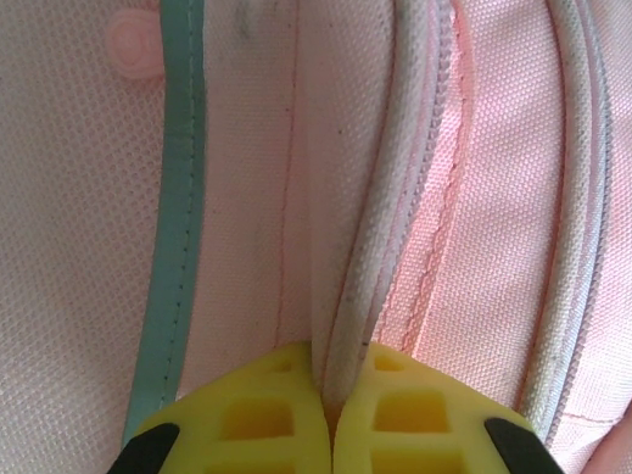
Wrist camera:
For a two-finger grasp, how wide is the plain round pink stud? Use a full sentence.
The physical width of the plain round pink stud comes out to 1 centimeter.
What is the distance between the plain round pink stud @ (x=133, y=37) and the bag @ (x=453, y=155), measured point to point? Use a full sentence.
Measured in 3D, the distance from the plain round pink stud @ (x=133, y=37) to the bag @ (x=453, y=155) is 7 centimeters.
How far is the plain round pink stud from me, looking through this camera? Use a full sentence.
The camera sees the plain round pink stud at a depth of 9 centimeters.
